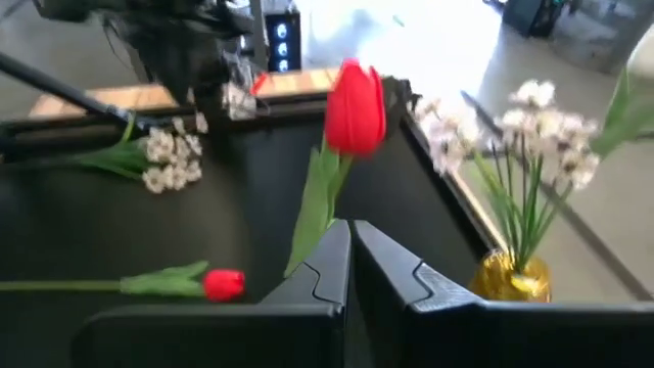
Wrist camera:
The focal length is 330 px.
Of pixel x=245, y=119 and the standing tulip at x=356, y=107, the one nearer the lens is the standing tulip at x=356, y=107.
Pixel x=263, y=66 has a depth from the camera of 5.4 feet.
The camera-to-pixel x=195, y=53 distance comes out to 1.1 feet.
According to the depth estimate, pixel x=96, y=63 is 7.7 feet from the camera.
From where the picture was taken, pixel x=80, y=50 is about 8.1 feet away.
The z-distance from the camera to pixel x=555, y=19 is 9.6 feet.
